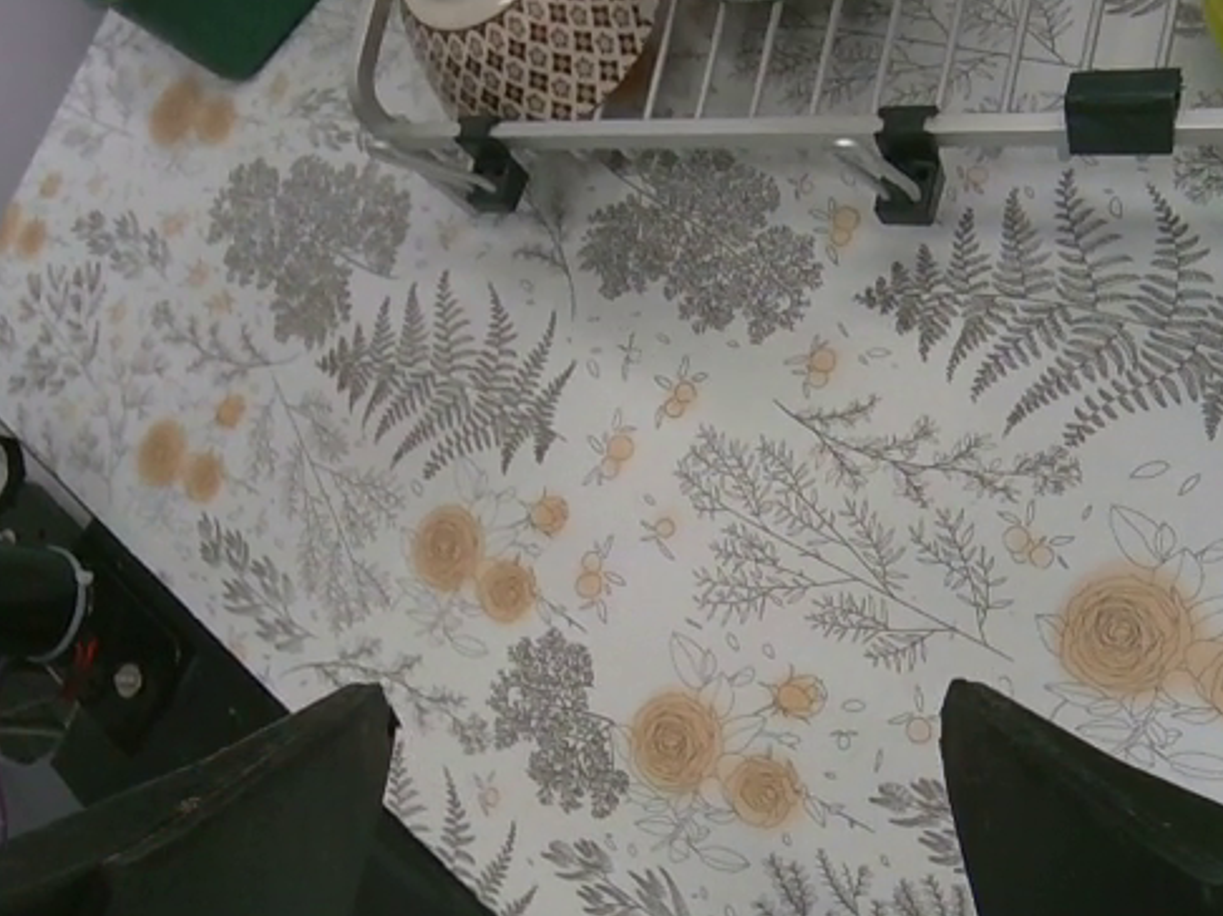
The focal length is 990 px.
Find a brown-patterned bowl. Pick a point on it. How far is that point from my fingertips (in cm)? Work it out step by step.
Where the fingertips would meet: at (663, 704), depth ≈ 14.9 cm
Brown-patterned bowl: at (517, 39), depth ≈ 37.8 cm
Ahead = object depth - fingertip depth = 37.8 - 14.9 = 22.9 cm
Right of the fingertips ≈ -5.9 cm
Down from the fingertips ≈ -22.6 cm
Straight-line distance = sqrt(ahead^2 + right^2 + down^2) = sqrt(22.9^2 + (-5.9)^2 + (-22.6)^2) = 32.7 cm
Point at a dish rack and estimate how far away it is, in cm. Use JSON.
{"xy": [892, 64], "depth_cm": 40.2}
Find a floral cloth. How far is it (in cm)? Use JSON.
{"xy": [663, 471], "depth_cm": 41.9}
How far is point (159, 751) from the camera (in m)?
0.522
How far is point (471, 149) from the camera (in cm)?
40.9
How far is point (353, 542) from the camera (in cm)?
48.5
